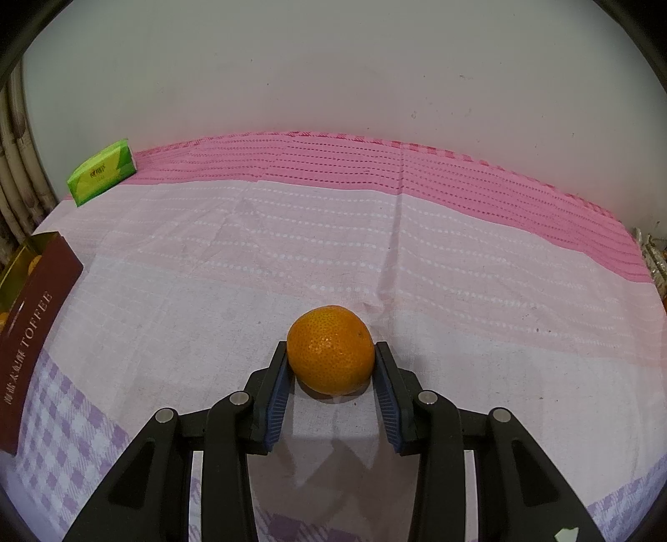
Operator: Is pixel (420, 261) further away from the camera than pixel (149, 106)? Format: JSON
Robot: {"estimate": false}
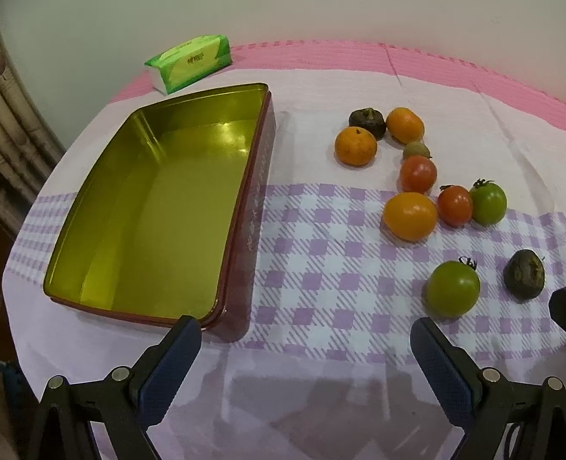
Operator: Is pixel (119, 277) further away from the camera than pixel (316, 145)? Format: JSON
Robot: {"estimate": false}
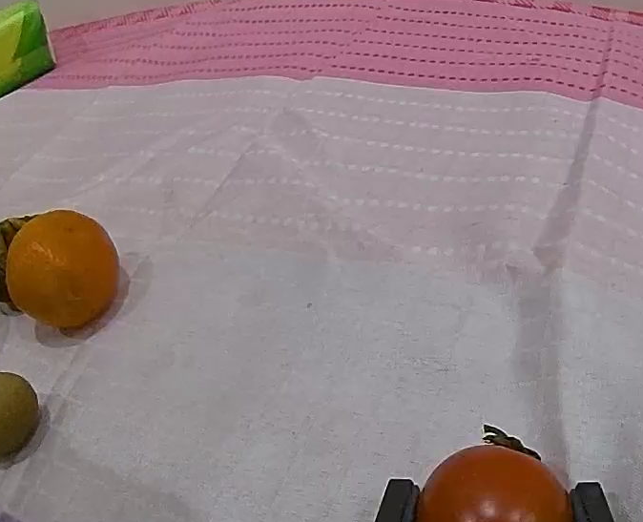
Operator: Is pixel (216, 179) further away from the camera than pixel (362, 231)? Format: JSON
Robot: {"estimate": true}
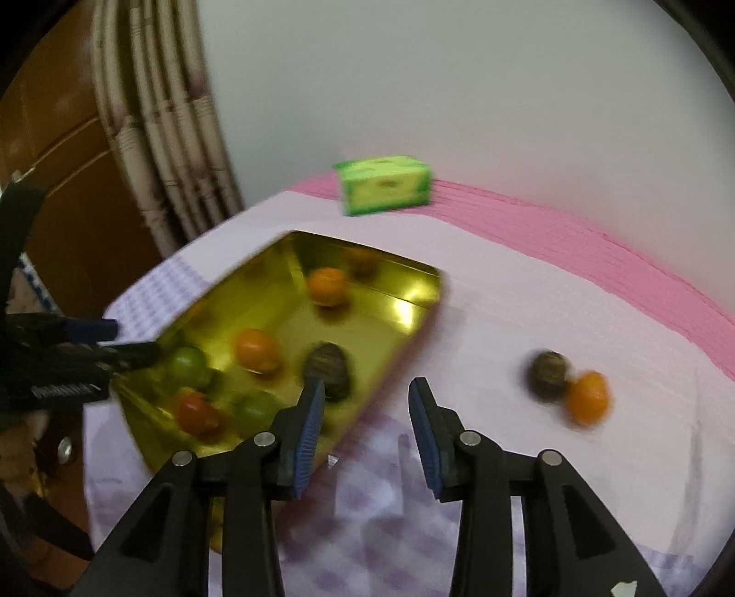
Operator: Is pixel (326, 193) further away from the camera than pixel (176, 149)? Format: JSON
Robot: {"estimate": false}
